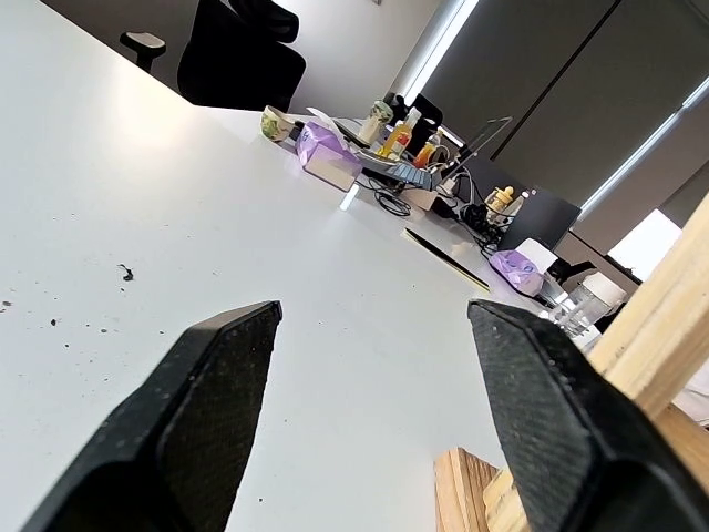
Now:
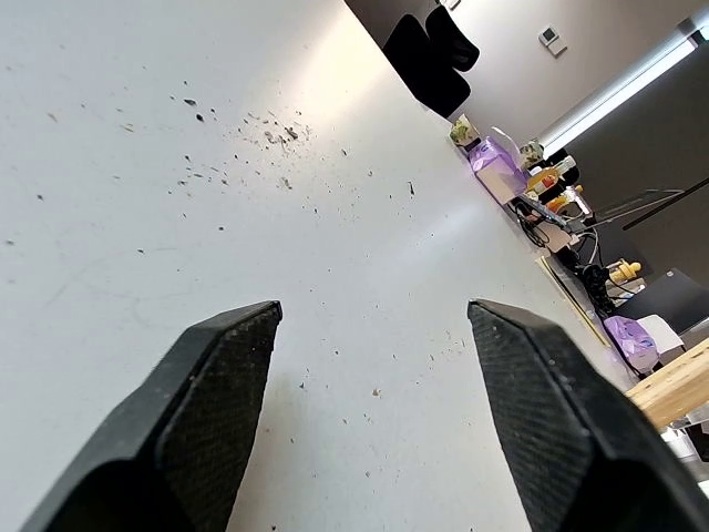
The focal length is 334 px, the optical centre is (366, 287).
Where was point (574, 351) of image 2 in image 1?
on the gripper
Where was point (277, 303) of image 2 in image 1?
on the gripper
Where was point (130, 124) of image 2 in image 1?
out of view
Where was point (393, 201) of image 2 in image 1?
[62, 326]
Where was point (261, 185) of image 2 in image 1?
out of view
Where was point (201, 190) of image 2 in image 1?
out of view
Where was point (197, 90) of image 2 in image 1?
out of view
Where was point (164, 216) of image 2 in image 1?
out of view
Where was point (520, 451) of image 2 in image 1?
on the gripper
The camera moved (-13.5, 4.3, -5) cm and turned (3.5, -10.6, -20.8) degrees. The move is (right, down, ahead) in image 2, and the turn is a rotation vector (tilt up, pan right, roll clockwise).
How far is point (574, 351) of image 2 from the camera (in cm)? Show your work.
Match in image 1: it moves with the camera, so can't triangulate
Depth by eye ~ 6.3 cm
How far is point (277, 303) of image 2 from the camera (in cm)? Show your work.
Match in image 1: it moves with the camera, so can't triangulate
Depth by eye ~ 10.4 cm
